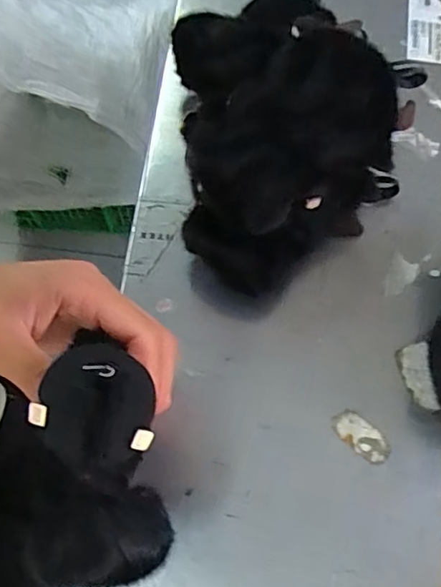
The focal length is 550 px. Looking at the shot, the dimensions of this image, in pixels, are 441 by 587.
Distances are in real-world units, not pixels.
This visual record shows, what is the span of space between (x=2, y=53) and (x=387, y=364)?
0.560m

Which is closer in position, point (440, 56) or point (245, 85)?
point (245, 85)

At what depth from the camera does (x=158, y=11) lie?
691 millimetres

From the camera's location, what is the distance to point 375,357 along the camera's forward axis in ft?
1.267

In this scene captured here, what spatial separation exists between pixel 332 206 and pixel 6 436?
0.350m

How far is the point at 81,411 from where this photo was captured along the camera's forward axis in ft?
0.764

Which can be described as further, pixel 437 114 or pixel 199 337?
pixel 437 114

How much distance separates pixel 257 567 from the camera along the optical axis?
0.331m

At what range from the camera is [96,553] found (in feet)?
0.787

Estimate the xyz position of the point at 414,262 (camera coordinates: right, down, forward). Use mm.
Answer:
(144, -22, 412)

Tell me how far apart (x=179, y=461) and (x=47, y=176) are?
1.796 ft

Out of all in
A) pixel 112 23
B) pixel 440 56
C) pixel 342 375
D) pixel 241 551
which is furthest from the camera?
pixel 112 23

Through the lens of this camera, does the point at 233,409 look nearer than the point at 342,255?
Yes

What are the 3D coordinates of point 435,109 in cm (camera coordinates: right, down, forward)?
(17.4, -14.7, 46.2)

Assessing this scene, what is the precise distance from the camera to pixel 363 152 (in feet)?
1.145

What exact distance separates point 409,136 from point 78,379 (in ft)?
1.119

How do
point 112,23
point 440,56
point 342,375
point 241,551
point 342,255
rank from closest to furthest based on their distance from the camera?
point 241,551 < point 342,375 < point 342,255 < point 440,56 < point 112,23

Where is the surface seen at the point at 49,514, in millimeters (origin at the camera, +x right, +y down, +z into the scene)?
(-79, 103, 247)

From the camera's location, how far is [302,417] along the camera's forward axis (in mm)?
366

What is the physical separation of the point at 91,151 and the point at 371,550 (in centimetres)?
64.4

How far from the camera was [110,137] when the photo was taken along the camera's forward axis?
789mm

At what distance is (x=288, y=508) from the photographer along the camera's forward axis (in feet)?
1.125
